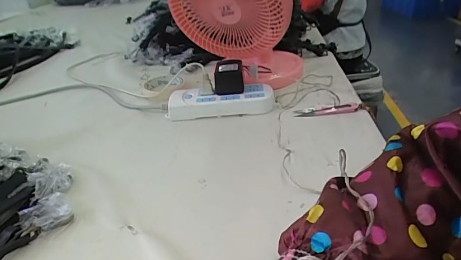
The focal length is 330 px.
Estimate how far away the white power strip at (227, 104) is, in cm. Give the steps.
Edges: (167, 106), (274, 97)
Physical size ≈ 19.3 cm
Apparent size = √((274 − 167)² + (106 − 97)²) = 107 px
Depth = focal length × physical size ÷ apparent size = 330 × 19.3 ÷ 107 = 59.5 cm
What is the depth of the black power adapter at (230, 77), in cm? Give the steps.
Edges: (229, 59), (229, 94)
Physical size ≈ 6.3 cm
Apparent size = 94 − 59 = 35 px
Depth = focal length × physical size ÷ apparent size = 330 × 6.3 ÷ 35 = 59.4 cm
